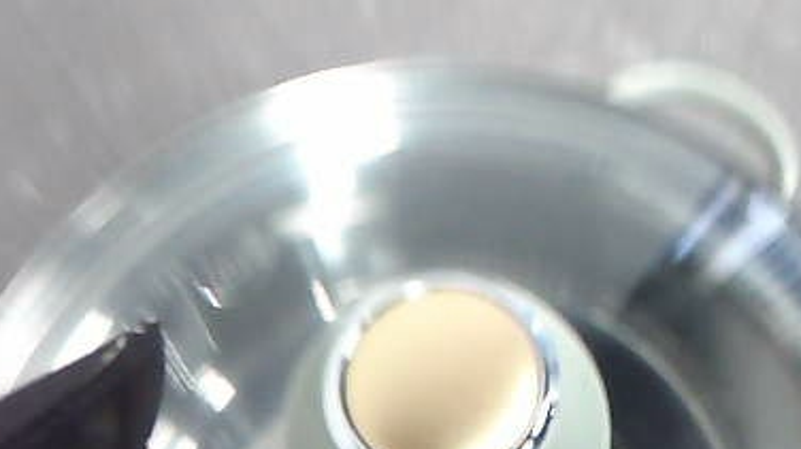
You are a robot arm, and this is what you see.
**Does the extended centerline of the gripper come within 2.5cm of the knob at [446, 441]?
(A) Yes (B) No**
B

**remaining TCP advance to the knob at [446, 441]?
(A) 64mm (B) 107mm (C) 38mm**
C

